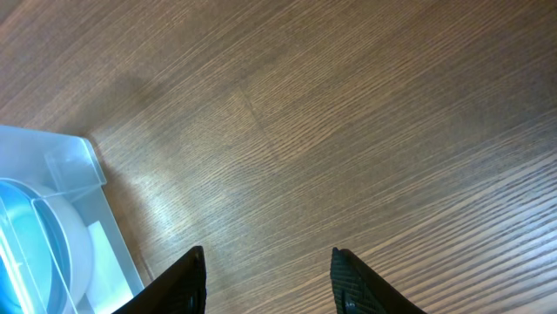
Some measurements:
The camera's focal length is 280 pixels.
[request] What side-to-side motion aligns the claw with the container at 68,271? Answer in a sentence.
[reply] The off-center distance of the container at 68,271 from the gripper centerline is 22.4 centimeters to the left.
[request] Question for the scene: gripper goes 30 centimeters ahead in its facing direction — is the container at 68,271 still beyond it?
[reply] no
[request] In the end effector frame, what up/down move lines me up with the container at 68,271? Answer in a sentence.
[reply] In the end effector frame, the vertical misalignment between the approach axis and the container at 68,271 is 16.6 centimeters down.
